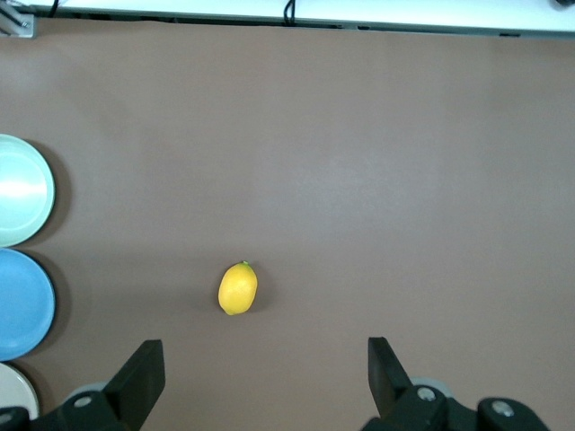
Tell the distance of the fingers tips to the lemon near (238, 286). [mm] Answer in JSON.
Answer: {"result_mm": 418}
